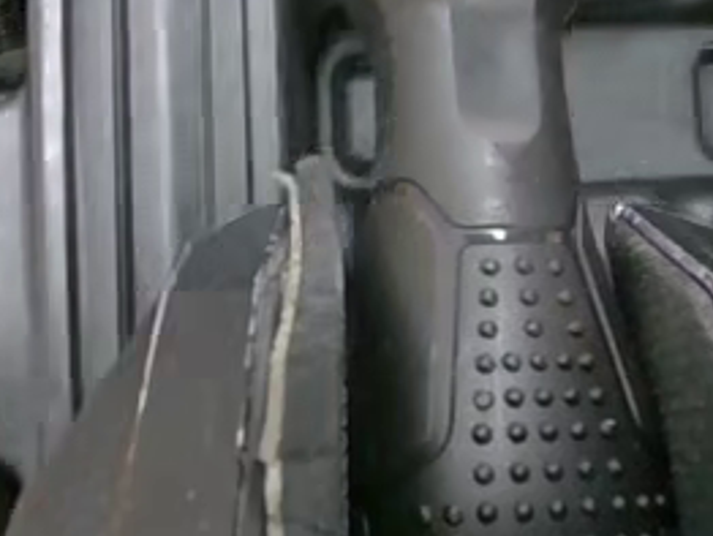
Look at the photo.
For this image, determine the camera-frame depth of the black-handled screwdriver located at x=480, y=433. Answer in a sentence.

It's 3 inches away.

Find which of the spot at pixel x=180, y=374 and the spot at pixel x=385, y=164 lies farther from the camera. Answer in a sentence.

The spot at pixel x=385, y=164 is deeper.

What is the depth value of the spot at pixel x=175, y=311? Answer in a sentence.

The spot at pixel x=175, y=311 sits about 3 inches away.

